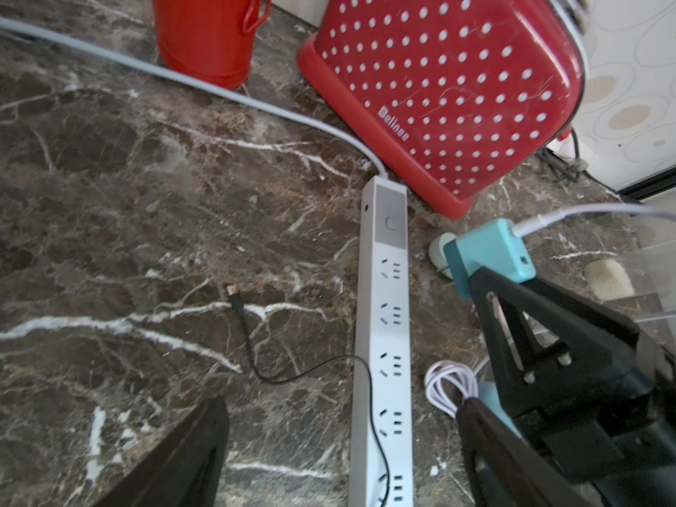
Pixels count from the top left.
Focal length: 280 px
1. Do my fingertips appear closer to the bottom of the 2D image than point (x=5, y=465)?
No.
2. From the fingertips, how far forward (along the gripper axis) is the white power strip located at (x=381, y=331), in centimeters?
That'd be 13.6 centimeters.
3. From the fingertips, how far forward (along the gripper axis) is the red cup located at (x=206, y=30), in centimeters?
That'd be 24.1 centimeters.
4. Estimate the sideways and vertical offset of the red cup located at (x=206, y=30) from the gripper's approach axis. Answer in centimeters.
To line the gripper up with the red cup located at (x=206, y=30) in its own frame, it should move 11.6 centimeters left and 13.9 centimeters up.
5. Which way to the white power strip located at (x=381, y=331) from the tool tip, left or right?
I'm going with right.
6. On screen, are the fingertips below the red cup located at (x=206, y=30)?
Yes.
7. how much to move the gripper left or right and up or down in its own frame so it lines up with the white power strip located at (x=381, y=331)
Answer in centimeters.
Move the gripper 3.8 centimeters right and 8.7 centimeters down.
